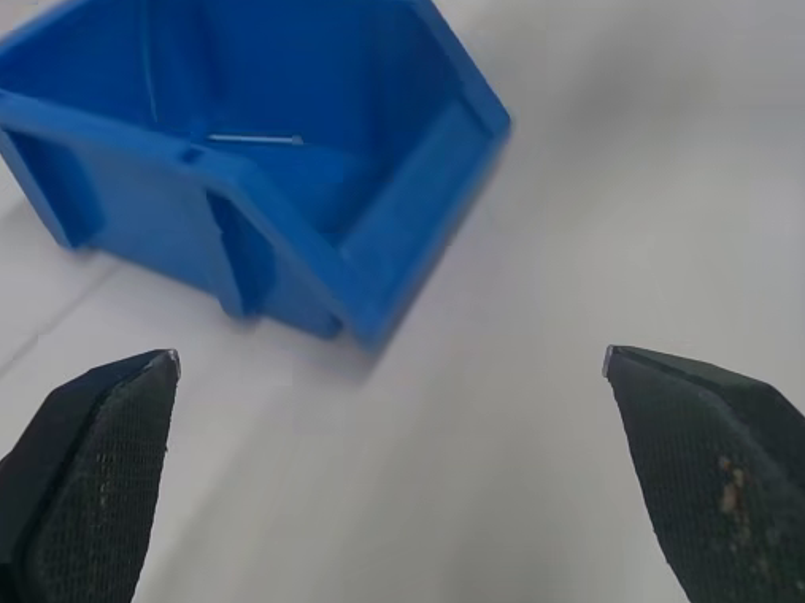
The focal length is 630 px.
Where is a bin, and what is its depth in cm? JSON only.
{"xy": [251, 167], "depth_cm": 17.3}
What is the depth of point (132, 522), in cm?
8.0
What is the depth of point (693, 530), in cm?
7.8
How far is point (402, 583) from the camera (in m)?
0.18
